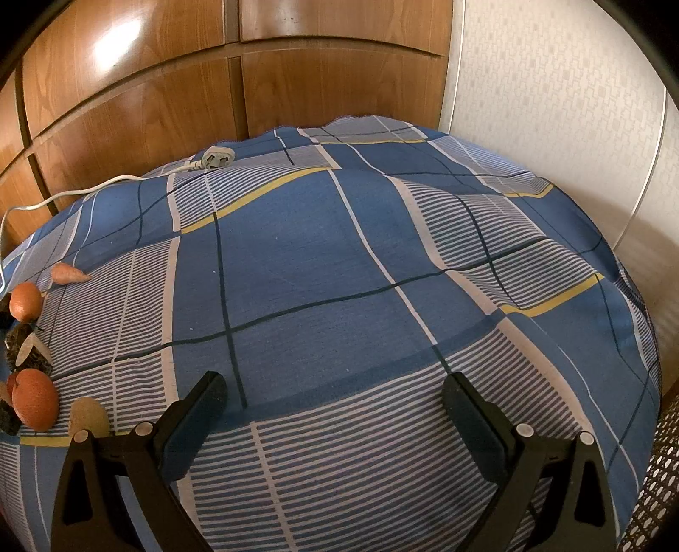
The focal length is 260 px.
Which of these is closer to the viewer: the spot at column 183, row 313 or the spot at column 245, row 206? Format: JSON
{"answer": "spot at column 183, row 313"}
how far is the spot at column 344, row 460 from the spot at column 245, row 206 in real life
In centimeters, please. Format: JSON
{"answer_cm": 17.3}
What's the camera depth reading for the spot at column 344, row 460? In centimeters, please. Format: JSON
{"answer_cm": 8.6}
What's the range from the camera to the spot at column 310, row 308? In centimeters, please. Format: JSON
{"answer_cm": 13.4}
